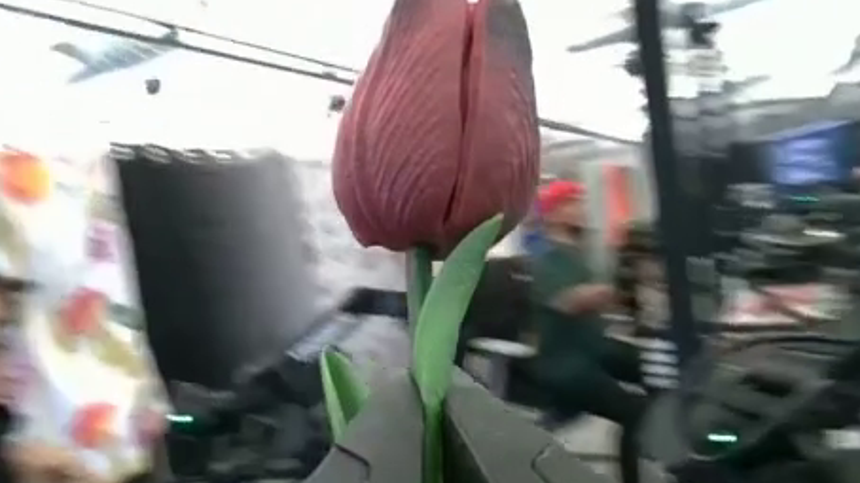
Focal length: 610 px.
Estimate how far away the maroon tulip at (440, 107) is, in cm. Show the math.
Real span ~ 3.4 cm
Edges: (354, 93), (537, 123)
Span in the image = sqrt((537 - 354)**2 + (123 - 93)**2) = 185 px
Distance = focal length * real span / span in the image = 610 * 3.4 / 185 = 11.2 cm
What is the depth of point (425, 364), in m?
0.099
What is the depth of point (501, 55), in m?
0.110
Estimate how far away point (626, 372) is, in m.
2.564
